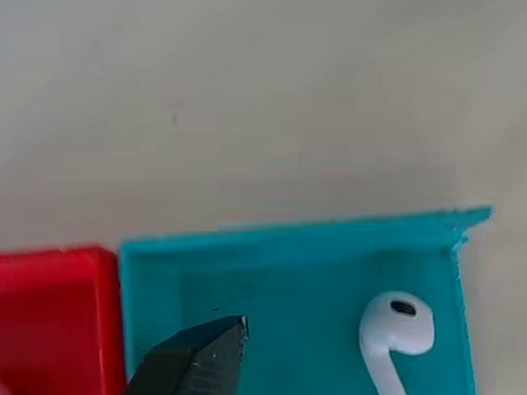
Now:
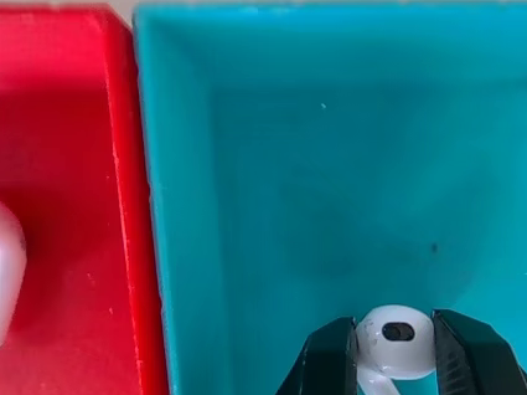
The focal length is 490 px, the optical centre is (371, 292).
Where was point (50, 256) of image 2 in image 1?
out of view
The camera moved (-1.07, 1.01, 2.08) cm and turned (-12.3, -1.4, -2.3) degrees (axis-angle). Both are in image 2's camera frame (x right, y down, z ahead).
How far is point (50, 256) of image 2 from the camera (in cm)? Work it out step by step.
In image 1: out of view, so can't triangulate
Depth ≈ 9.9 cm
